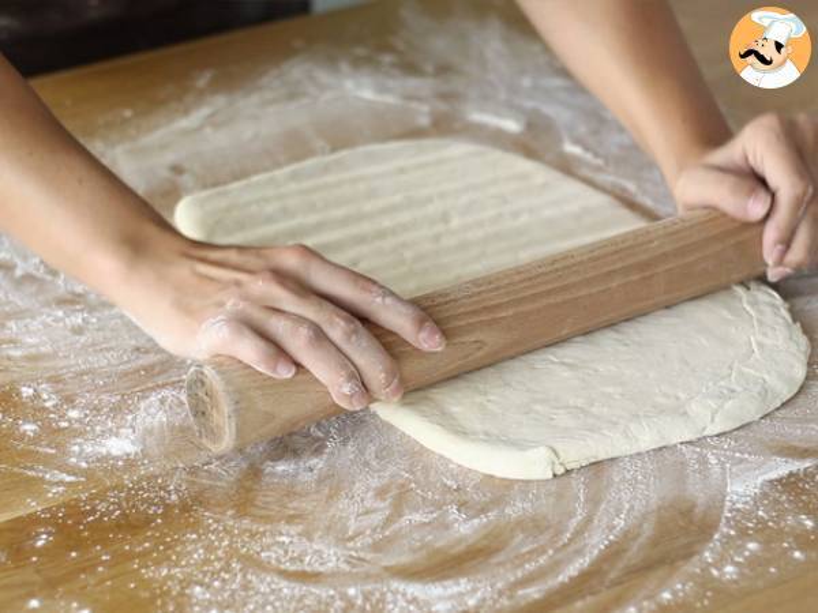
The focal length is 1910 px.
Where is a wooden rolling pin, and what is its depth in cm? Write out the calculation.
Location: (498, 318)
Opposite edges: (195, 420), (760, 232)
Size in pixels = √((760 − 195)² + (420 − 232)²) = 595 px
True size ≈ 35.0 cm
Distance from the camera = focal length × true size ÷ size in pixels = 1910 × 35.0 ÷ 595 = 112.4 cm
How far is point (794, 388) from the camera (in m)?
1.142
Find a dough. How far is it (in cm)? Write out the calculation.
Location: (487, 233)
Opposite edges: (192, 195), (765, 413)
Size in pixels = √((765 − 192)² + (413 − 195)²) = 613 px
True size ≈ 38.0 cm
Distance from the camera = focal length × true size ÷ size in pixels = 1910 × 38.0 ÷ 613 = 118.4 cm
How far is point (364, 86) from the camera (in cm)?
153.2
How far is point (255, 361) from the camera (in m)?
1.053
